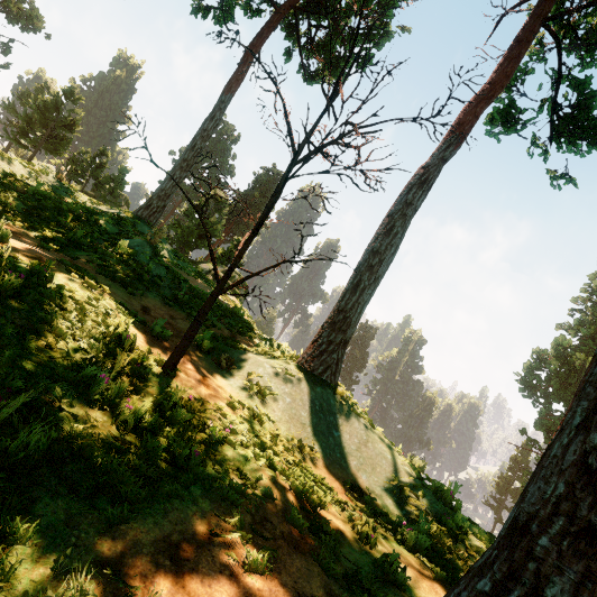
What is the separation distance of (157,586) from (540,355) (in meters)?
44.8

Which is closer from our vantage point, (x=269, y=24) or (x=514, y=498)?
(x=269, y=24)

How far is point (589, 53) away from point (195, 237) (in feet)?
103

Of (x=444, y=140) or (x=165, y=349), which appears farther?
(x=444, y=140)

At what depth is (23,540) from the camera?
8.36 feet

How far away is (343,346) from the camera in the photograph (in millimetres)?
8919

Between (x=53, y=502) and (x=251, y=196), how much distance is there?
2087 inches

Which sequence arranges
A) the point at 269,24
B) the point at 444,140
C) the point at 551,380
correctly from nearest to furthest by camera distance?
the point at 444,140
the point at 269,24
the point at 551,380

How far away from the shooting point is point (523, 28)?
10940mm

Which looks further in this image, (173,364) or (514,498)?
(514,498)

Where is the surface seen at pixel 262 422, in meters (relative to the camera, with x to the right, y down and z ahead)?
(-0.66, 2.19, 6.44)

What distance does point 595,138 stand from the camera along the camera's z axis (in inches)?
455

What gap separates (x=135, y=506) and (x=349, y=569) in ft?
8.36

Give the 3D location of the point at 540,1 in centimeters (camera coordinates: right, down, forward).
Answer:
(759, -935, 1101)

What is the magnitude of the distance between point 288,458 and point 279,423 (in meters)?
1.15

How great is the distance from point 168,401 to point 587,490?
4.89 m

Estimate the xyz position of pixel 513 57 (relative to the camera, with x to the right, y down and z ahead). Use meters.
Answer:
(6.51, -7.32, 10.68)

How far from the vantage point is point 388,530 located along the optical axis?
5839 millimetres

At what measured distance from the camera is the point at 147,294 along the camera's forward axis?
32.1 ft

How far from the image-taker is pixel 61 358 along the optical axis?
456cm

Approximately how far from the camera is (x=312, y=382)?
8.53 m

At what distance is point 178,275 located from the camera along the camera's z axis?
12.9 metres

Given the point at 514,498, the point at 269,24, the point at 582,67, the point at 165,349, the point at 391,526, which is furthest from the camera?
the point at 514,498
